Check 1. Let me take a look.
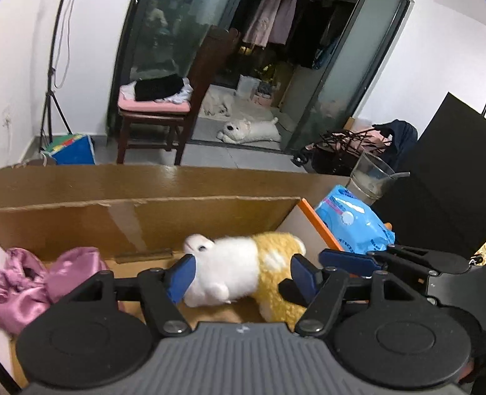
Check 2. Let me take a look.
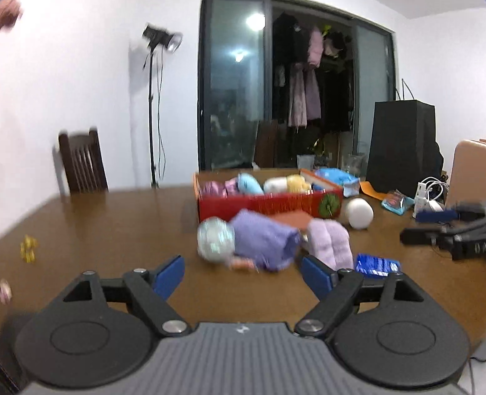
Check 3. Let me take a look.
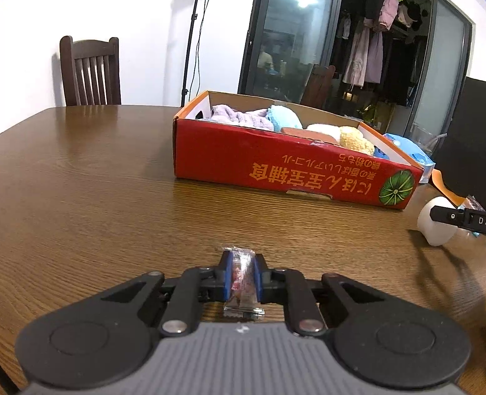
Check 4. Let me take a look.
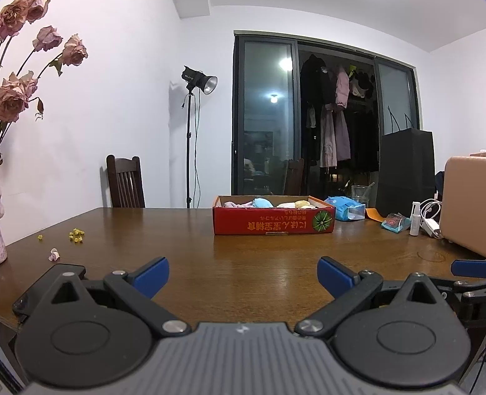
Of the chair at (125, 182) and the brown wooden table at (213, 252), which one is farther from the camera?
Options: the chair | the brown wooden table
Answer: the chair
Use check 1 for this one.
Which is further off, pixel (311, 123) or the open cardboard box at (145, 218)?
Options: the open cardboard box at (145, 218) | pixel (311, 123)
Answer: pixel (311, 123)
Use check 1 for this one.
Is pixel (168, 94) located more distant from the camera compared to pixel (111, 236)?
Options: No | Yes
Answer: Yes
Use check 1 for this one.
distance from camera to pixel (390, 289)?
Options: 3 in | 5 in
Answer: 3 in
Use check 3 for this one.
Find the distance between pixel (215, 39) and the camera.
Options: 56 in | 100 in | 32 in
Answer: 56 in
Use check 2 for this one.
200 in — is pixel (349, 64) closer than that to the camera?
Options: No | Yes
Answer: Yes
